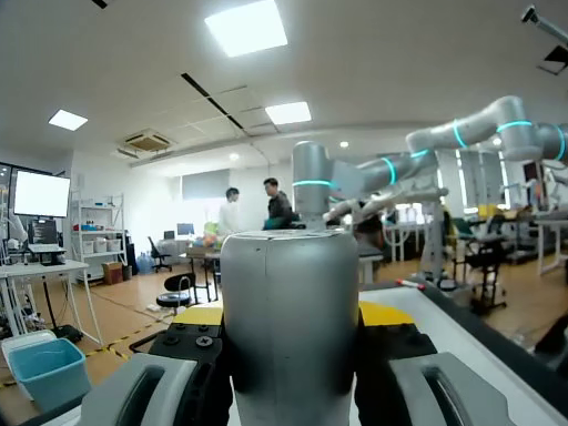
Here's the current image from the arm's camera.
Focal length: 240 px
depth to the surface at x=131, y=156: 4.0 metres
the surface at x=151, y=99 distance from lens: 2.4 metres
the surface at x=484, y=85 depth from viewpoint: 2.0 metres
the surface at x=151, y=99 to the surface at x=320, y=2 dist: 2.3 metres
